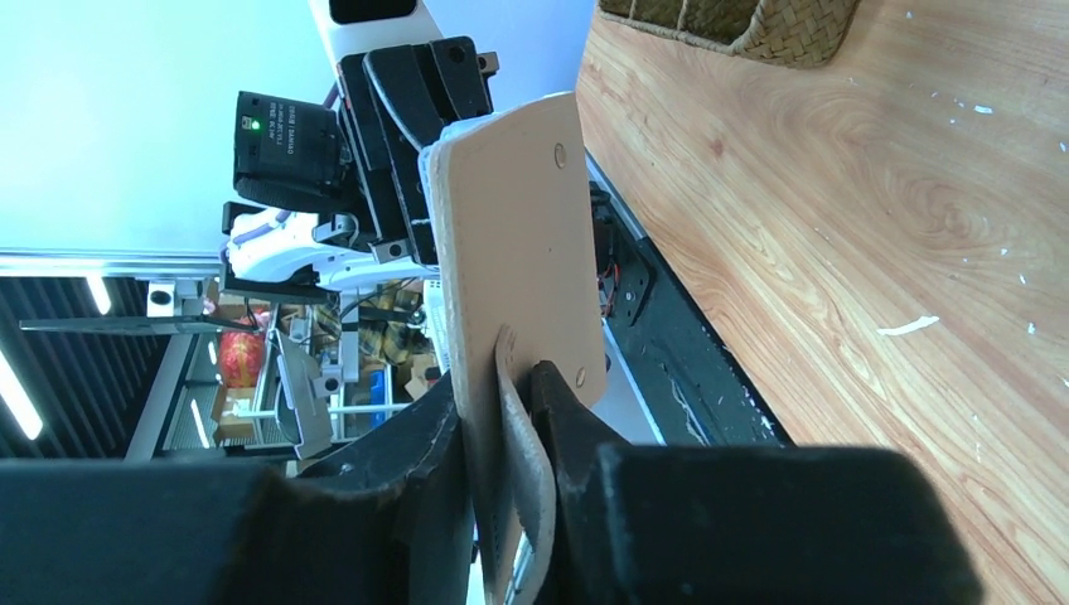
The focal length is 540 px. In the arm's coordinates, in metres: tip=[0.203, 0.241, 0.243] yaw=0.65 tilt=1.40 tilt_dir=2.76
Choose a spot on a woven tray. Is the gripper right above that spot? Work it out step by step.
Woven tray: pixel (780, 32)
Spot straight below the gripper: (1052, 363)
Error right in the picture: about -0.078 m
Error up in the picture: about 0.187 m
Picture right, in the arm's axes = (cos(yaw), sin(yaw)) = (cos(0.65), sin(0.65)) = (0.796, 0.605)
Picture up, in the arm's axes = (-sin(yaw), cos(yaw)) = (-0.605, 0.796)
Move = error right * picture right + error up * picture up = -0.078 * (0.796, 0.605) + 0.187 * (-0.605, 0.796) = (-0.175, 0.102) m
Target = tip + move = (0.203, 0.241) + (-0.175, 0.102) = (0.028, 0.343) m
Distance to move = sqrt((-0.175)^2 + 0.102^2) = 0.203 m
Lined up (within 0.02 m)? 0.203 >= 0.02, so no
